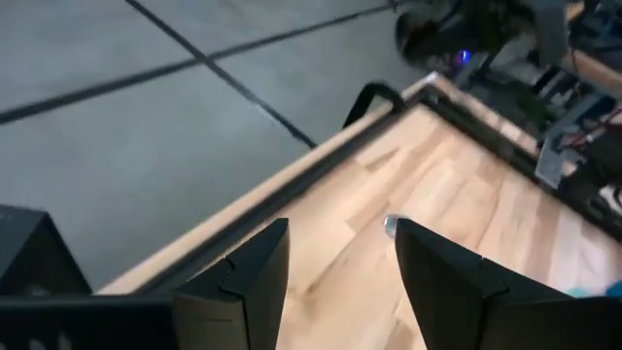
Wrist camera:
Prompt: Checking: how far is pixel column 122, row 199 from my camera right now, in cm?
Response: Approx. 124.9 cm.

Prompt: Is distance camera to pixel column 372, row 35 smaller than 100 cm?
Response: No.

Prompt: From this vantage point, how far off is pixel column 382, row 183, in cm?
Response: Approx. 51.0 cm.

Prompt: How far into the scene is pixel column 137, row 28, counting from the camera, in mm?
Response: Approx. 1984 mm.

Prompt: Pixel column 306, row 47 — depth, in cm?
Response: Approx. 249.4 cm.

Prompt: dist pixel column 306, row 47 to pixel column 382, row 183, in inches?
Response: Approx. 88.6 in.

